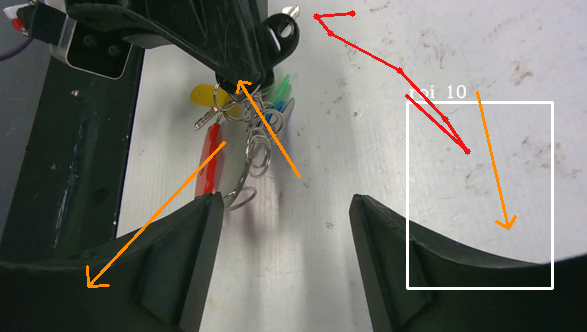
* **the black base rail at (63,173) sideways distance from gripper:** 232mm left
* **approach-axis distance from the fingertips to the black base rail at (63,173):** 110mm
